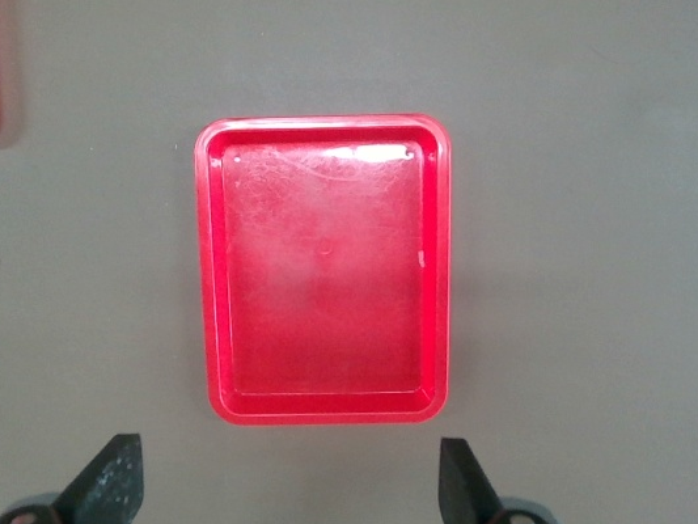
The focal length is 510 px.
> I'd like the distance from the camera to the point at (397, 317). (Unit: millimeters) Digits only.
581
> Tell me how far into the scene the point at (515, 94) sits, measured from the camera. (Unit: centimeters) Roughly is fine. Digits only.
55
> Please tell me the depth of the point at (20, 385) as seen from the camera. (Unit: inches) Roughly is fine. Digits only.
23
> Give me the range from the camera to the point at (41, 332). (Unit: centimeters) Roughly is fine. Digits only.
58
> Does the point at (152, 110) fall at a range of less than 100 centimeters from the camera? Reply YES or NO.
YES
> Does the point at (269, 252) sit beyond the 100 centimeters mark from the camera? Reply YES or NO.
NO
